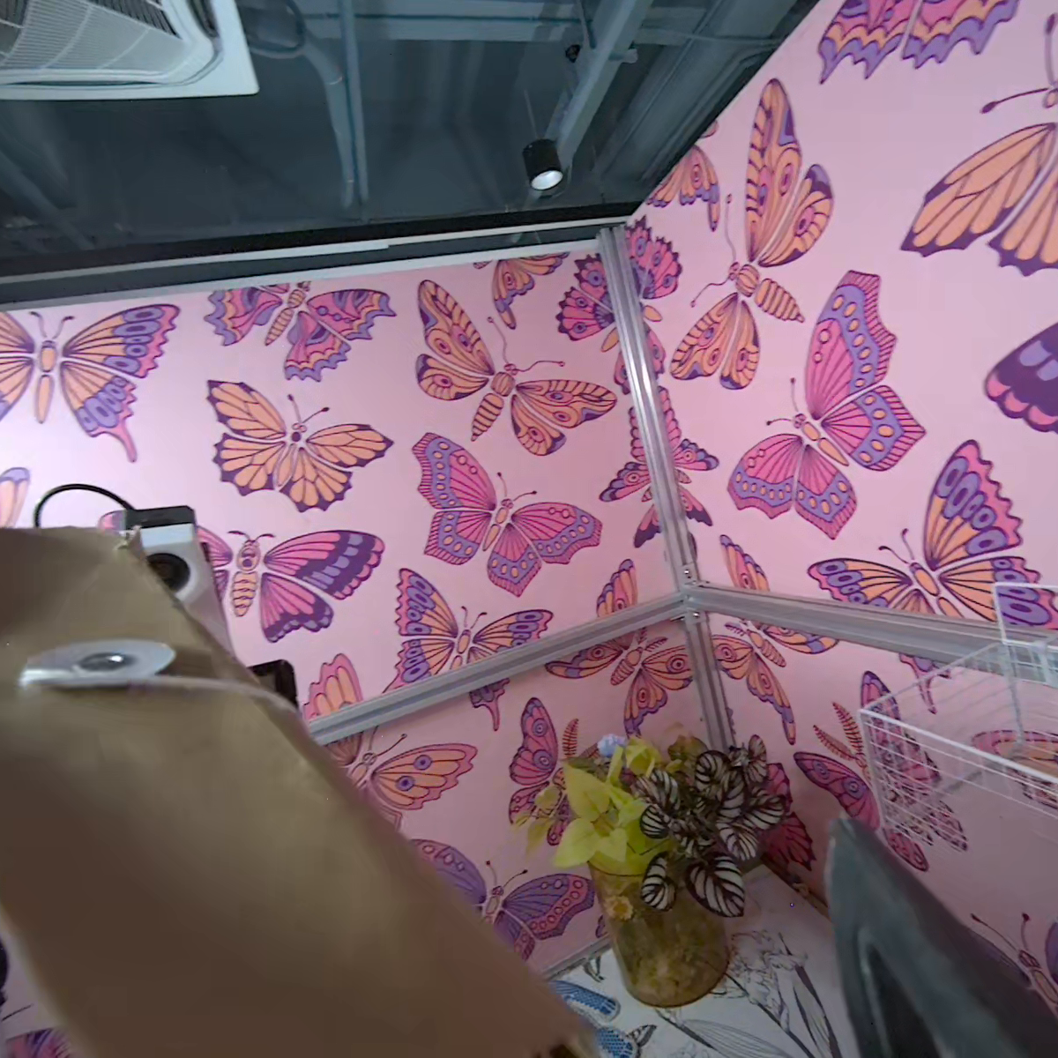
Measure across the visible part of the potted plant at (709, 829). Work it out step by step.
Actual size ≈ 24.4 cm
Edge pixels: (600, 900), (770, 790)
Apparent size = √((770 - 600)² + (900 - 790)²) = 202 px
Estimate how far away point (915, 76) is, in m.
0.462
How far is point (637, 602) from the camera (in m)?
0.936
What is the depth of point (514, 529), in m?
0.875
